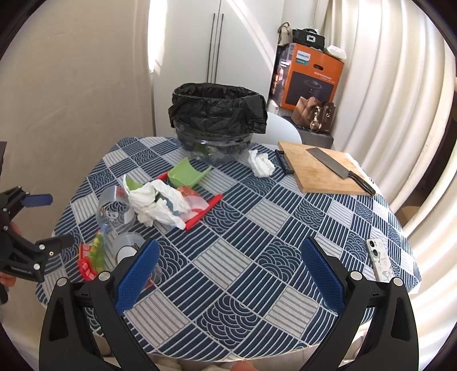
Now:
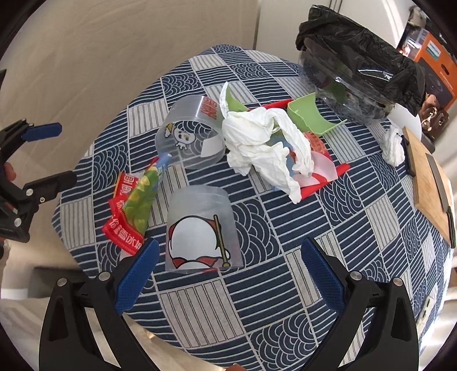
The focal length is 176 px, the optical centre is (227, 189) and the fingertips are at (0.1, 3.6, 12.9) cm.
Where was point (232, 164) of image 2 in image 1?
[141, 221]
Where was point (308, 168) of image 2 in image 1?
[184, 207]
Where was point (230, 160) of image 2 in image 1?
[140, 219]
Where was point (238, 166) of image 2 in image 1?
[145, 221]
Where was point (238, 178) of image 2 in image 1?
[149, 229]
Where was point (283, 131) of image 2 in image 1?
[160, 192]
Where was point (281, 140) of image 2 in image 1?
[161, 197]
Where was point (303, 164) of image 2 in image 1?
[179, 206]
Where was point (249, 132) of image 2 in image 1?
[143, 199]
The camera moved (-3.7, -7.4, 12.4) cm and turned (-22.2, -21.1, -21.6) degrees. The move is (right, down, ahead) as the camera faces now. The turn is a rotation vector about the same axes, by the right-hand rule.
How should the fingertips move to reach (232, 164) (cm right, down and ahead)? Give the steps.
In image 1: (141, 221)
Lens distortion: large, but it mostly cancels out here
Without the rotation = (141, 221) rotated by (22.2, 21.1, 21.6) degrees = (217, 133)
Disparity in y = 133 - 164 = -31 px
Pixels from centre = 133 - 189 = -56 px
Depth = (focal length * move down - pixels from centre * move ahead) / disparity = (176 * (-7.4) - (-56) * 12.4) / (-31) = (-1302.4 - (-694.4)) / (-31) = -608 / (-31) = 19.6 cm
Right of the camera = (x - centre x) * depth / focal length = (232 - 227) * 19.6 / 176 = 0.6 cm
Down from the camera = (y - centre y) * depth / focal length = (164 - 189) * 19.6 / 176 = -2.8 cm
Offset = (right, down, depth) - fingertips = (0.6, -2.8, 19.6) - (0.1, 3.6, 12.9) = (0.5, -6.4, 6.7) cm
If I closed now, would that point be between the fingertips? no
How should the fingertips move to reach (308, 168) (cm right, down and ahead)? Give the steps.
In image 1: (184, 207)
Lens distortion: too large to triangulate
Depth by eye ≈ 17.9 cm
Right of the camera ≈ 8.9 cm
Down from the camera ≈ -2.4 cm
Offset = (right, down, depth) - fingertips = (8.9, -2.4, 17.9) - (0.1, 3.6, 12.9) = (8.8, -6.0, 5.0) cm
If I closed now, would that point be between the fingertips? no
